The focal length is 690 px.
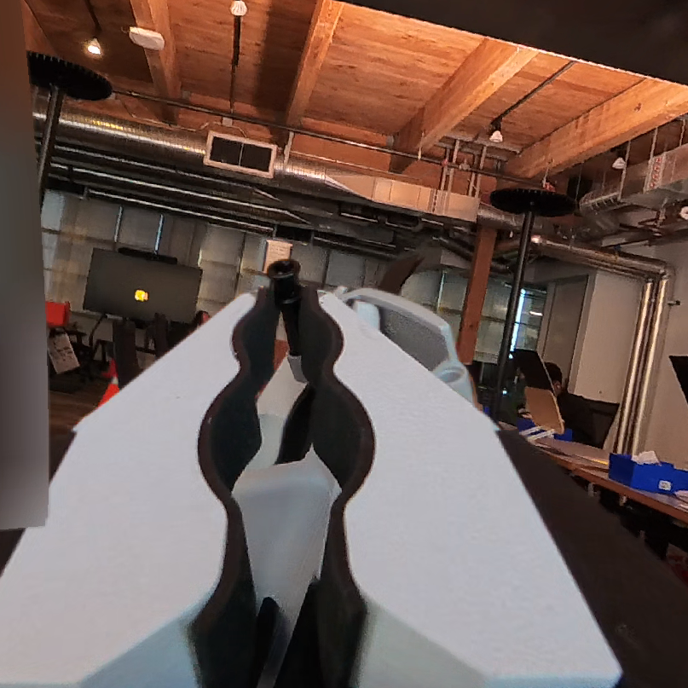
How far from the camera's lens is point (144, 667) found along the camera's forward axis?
65 millimetres

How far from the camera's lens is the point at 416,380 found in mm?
105

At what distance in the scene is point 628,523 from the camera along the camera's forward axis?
9.005 ft

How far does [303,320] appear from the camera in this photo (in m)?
0.130

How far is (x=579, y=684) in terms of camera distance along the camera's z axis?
6.5cm

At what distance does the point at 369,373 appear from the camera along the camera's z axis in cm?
10.6

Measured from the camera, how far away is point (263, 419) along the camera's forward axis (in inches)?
6.98

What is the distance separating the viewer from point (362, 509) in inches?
3.23

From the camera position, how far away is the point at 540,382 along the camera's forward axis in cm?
369.6
